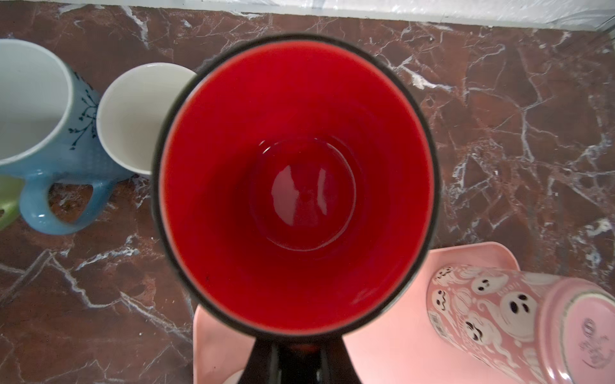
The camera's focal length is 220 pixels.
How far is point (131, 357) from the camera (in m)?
0.203
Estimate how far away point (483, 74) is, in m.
0.344
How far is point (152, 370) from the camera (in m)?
0.204
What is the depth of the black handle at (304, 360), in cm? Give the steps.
Real span ≈ 2.9 cm
Endpoints: (248, 360), (350, 360)
Span in pixels = 350 - 248 = 102 px
Depth = focal length · real span / span in pixels = 220 · 2.9 / 102 = 6.3 cm
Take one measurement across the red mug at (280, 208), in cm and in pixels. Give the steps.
Real span ≈ 8.8 cm
Endpoints: (152, 209), (436, 208)
Span in pixels = √((436 - 152)² + (209 - 208)²) = 284 px
